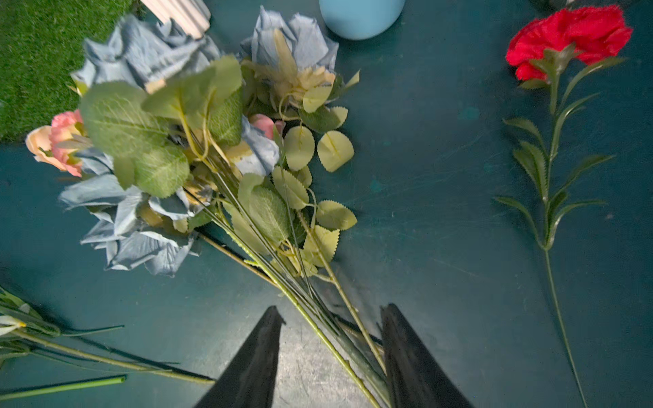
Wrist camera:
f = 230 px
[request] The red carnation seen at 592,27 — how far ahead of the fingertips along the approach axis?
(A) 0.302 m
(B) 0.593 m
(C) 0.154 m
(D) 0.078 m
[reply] (C) 0.154 m
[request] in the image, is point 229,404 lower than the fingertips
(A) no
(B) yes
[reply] (B) yes
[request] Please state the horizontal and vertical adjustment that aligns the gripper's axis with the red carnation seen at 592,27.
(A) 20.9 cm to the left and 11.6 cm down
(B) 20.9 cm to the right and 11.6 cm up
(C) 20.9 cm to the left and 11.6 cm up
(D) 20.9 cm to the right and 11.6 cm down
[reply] (B) 20.9 cm to the right and 11.6 cm up
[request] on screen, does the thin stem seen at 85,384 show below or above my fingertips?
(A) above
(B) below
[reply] (B) below
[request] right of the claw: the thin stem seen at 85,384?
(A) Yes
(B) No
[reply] (B) No
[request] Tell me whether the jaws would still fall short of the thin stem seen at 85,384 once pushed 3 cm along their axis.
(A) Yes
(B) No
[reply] (A) Yes
